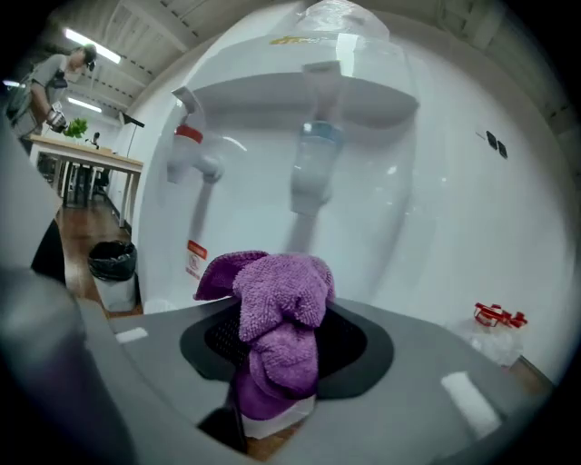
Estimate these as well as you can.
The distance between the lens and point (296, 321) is 6.5 centimeters.
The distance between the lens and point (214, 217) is 10.4 centimeters.
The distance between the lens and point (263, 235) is 9.6 centimeters.
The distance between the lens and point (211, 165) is 10.1 centimeters.
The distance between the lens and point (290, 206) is 9.1 centimeters.
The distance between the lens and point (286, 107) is 8.5 centimeters.
